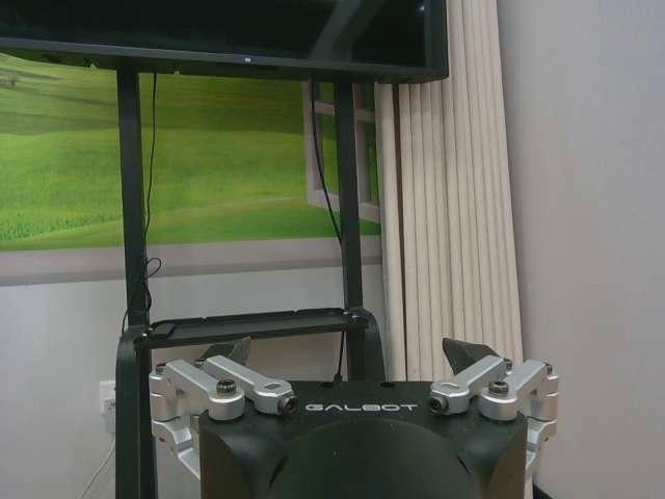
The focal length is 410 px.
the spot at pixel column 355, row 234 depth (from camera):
105.9 cm
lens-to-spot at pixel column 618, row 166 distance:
84.5 cm
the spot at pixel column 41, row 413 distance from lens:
101.9 cm
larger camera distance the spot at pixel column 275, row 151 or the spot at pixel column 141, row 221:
the spot at pixel column 275, row 151
